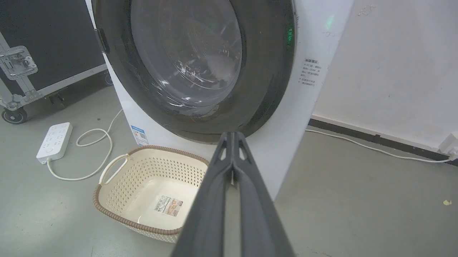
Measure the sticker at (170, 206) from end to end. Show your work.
True size ~ 8.2 cm
Edges: (157, 202), (180, 209)
Apparent size = sqrt((180 - 157)**2 + (209 - 202)**2) = 24 px
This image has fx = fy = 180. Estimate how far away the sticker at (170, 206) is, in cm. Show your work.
Depth = focal length * true size / apparent size = 180 * 8.2 / 24 = 61.5 cm
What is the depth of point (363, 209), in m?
0.594
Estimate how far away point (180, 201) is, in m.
0.597
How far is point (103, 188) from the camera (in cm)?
48.1
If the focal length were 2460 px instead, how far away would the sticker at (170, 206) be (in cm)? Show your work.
Depth = focal length * true size / apparent size = 2460 * 8.2 / 24 = 840.5 cm
